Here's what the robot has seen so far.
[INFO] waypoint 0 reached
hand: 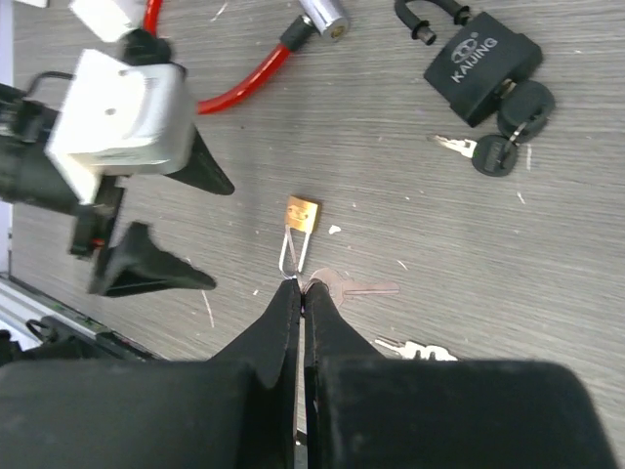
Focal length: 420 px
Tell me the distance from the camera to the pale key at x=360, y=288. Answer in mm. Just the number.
344
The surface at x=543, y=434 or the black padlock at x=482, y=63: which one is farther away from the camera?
black padlock at x=482, y=63
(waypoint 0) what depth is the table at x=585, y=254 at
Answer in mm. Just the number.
260
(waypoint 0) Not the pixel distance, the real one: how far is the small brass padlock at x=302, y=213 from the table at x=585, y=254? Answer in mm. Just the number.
204
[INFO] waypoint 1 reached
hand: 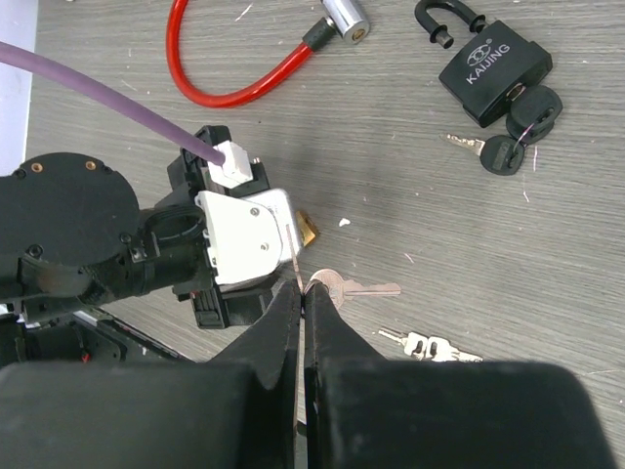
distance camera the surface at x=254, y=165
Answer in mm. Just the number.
242
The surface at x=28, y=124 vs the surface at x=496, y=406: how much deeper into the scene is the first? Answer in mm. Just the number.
631
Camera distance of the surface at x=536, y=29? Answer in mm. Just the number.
289
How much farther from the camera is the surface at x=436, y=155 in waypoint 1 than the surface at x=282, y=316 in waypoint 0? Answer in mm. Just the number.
219
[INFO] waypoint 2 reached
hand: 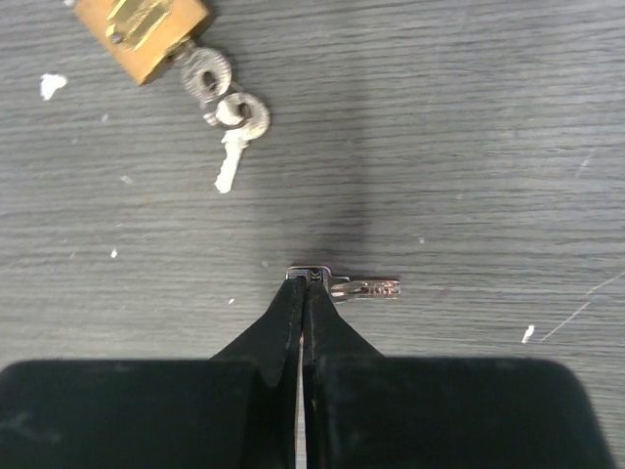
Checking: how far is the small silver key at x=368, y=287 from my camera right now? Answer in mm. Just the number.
152
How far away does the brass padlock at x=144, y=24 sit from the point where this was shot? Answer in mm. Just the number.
117
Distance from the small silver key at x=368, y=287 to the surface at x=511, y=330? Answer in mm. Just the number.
55
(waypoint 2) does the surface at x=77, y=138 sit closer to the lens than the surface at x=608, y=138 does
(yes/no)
no
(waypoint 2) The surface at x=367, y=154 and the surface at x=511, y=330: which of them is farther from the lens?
surface at x=511, y=330
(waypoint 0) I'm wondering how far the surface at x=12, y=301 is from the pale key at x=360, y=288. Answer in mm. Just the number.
637
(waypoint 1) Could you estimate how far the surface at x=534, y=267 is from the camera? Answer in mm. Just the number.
290
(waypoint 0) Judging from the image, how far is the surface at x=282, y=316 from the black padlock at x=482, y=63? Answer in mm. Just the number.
225
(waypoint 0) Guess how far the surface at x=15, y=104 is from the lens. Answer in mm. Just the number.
218
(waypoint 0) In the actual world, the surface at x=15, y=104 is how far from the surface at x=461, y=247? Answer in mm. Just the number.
284
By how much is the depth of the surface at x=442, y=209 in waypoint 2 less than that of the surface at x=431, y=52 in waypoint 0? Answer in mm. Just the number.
165
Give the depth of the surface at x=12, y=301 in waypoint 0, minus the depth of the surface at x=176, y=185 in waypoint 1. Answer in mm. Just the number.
334
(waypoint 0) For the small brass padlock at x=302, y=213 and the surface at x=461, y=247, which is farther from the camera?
small brass padlock at x=302, y=213
